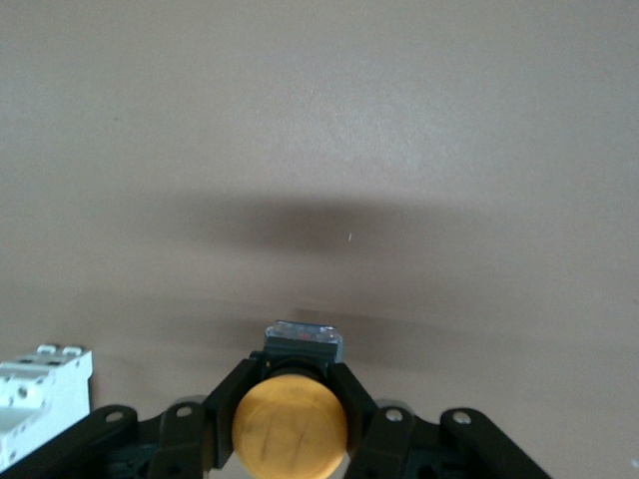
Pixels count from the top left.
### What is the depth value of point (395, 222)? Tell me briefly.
Somewhere near 22.2 cm.

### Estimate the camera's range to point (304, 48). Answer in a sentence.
It's roughly 21.0 cm from the lens.

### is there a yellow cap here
Yes.

